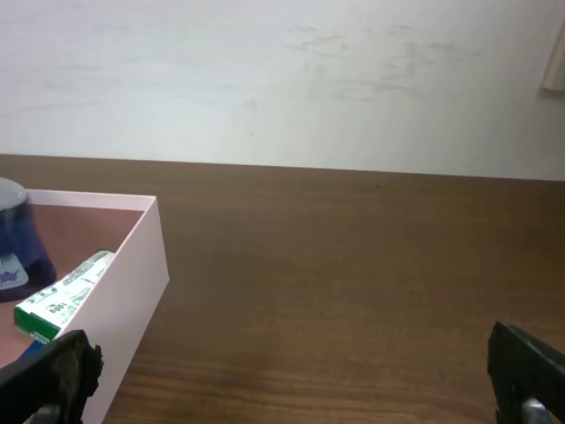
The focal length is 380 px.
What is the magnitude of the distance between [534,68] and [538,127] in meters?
0.090

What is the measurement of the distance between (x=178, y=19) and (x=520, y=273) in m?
0.534

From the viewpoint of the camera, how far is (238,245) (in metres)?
0.431

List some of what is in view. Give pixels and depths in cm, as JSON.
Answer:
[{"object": "container", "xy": [120, 293], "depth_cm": 26.1}, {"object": "white wall", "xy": [254, 71], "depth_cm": 55.7}]

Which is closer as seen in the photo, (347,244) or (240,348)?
(240,348)

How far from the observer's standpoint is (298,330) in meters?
0.326

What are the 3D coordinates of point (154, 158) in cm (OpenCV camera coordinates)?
(-21.5, -9.0, 63.6)

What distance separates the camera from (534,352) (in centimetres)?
7.8

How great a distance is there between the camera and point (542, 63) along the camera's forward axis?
1.738ft

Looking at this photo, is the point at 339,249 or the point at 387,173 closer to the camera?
the point at 339,249

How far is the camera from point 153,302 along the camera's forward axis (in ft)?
1.094

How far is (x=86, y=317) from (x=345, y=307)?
8.62 inches

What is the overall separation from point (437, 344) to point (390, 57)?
0.396 m

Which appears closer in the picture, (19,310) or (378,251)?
(19,310)

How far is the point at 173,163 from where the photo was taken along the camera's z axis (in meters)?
0.628

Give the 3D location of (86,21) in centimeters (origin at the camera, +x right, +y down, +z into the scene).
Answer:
(-28.0, -27.1, 53.4)

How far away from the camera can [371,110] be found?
57.7 cm

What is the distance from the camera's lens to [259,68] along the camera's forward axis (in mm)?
556
